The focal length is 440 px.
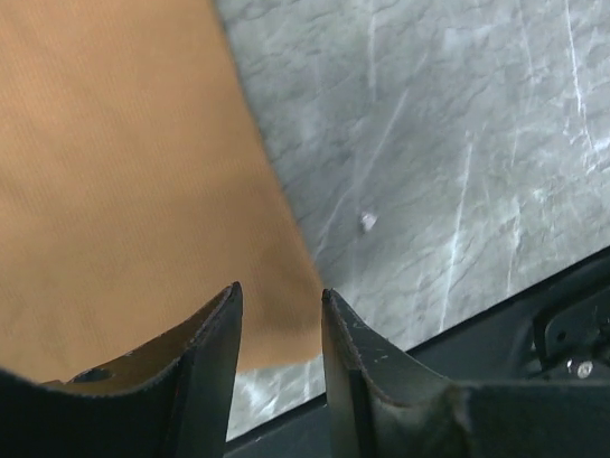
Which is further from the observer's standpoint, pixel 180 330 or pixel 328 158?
pixel 328 158

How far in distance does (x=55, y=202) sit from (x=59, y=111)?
0.031 m

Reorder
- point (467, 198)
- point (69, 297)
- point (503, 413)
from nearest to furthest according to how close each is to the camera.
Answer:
point (503, 413), point (69, 297), point (467, 198)

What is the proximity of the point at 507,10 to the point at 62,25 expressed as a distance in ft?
0.547

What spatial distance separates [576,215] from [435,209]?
8.5 centimetres

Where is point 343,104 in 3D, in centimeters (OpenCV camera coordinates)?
(1.5, -4.8, 17.2)

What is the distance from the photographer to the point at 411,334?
8.42 inches

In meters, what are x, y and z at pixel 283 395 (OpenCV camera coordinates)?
(-0.010, 0.078, 0.201)

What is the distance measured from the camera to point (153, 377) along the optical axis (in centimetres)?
7.1

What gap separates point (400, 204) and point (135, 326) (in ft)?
0.396

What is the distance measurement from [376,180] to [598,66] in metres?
0.118

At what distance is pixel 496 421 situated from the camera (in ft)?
0.102

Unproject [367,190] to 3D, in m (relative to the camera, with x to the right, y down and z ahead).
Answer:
(0.026, -0.016, 0.185)

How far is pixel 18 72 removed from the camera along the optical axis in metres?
0.137

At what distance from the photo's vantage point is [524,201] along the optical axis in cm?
21.2

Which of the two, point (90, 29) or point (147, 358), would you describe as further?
point (90, 29)

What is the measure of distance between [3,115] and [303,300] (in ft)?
0.420

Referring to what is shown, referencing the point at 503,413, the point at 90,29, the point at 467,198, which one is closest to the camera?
the point at 503,413

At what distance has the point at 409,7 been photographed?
16.9 cm

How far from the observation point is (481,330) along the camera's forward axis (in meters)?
0.225

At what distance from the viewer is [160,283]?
0.554 ft

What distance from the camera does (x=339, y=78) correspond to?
16.8 cm

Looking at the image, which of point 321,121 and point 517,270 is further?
point 517,270
